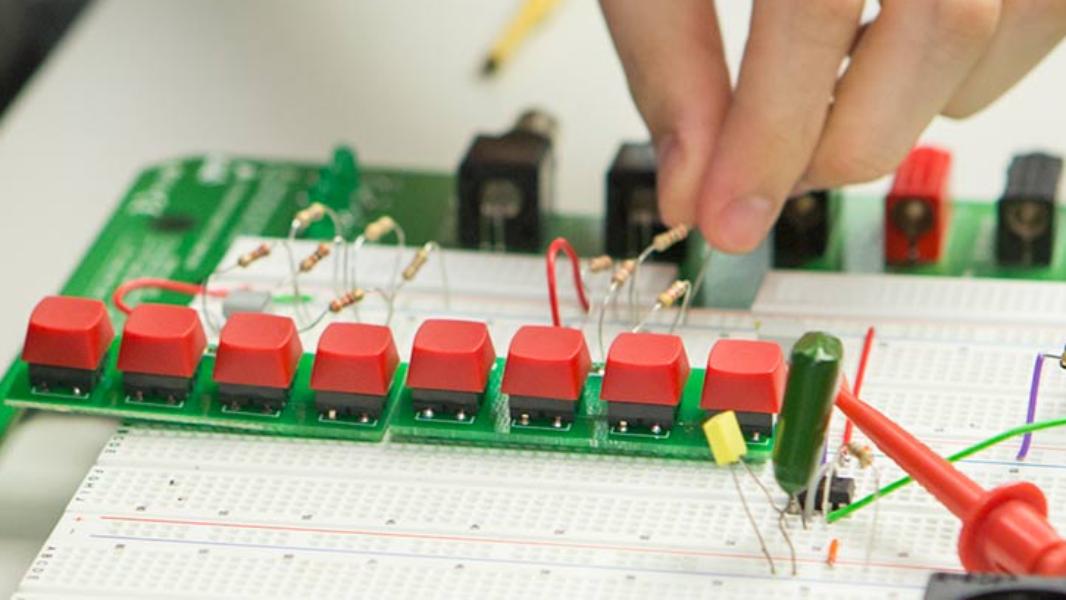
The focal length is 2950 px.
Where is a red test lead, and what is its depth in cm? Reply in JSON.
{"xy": [982, 511], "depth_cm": 41.2}
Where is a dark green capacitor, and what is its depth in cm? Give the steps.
Pixel: (806, 409)
Endpoints: (787, 494), (822, 333)
Apparent span = sqrt((822 - 787)^2 + (494 - 333)^2) = 165 px
Real span: about 2.3 cm
Depth = focal length * real span / apparent span = 2950 * 2.3 / 165 = 41.1 cm
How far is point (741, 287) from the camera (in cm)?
50.2
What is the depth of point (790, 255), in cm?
51.0
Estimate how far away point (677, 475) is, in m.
0.447
